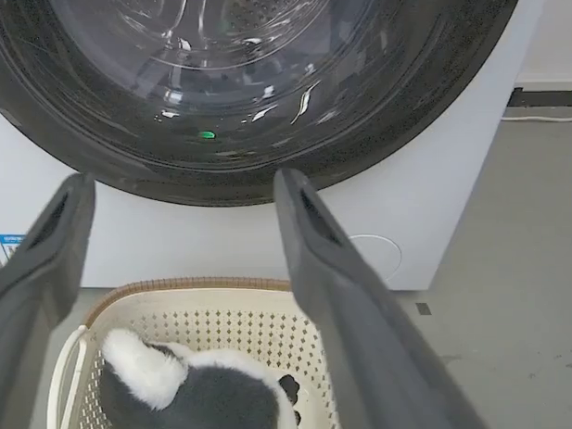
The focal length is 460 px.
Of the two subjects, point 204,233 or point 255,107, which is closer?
point 255,107

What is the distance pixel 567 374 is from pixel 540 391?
0.052m

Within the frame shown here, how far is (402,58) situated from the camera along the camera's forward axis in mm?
402

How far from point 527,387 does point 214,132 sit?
51.4cm

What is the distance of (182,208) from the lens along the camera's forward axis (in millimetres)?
547

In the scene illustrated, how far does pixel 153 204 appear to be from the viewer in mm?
538

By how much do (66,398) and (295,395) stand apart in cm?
23.4

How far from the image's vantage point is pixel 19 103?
39.0 cm

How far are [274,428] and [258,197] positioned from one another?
0.727ft

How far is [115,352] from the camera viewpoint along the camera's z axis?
17.98 inches

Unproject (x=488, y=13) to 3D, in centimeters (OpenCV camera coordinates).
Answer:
(16.0, -16.1, 37.6)

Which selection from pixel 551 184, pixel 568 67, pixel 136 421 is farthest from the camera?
pixel 568 67

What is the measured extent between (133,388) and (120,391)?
2.4 cm

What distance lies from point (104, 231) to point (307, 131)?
29.8 centimetres

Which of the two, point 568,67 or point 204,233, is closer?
point 204,233

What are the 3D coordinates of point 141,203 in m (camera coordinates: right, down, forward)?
(-0.176, -0.012, 0.534)

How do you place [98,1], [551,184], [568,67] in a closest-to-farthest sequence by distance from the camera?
[98,1], [551,184], [568,67]

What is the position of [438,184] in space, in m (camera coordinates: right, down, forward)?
(0.172, -0.036, 0.562)

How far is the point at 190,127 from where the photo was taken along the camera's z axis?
448mm

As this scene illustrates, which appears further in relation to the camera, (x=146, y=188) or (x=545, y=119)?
(x=545, y=119)

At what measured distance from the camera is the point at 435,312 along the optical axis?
72.1 centimetres

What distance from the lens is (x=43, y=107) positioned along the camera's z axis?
0.396m

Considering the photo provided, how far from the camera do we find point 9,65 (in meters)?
0.368
